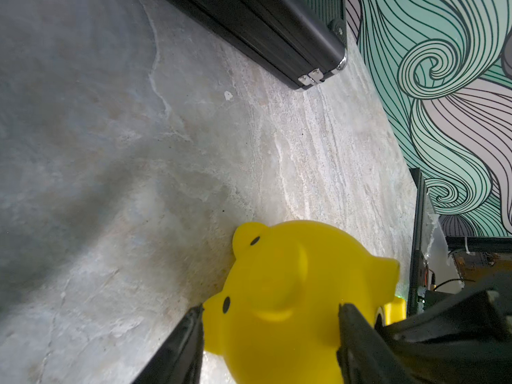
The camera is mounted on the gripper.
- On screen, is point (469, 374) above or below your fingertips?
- below
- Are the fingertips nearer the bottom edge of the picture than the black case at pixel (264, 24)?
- yes
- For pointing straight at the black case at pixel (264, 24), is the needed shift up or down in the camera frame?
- up
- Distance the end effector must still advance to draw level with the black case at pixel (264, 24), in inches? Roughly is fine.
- approx. 6 inches
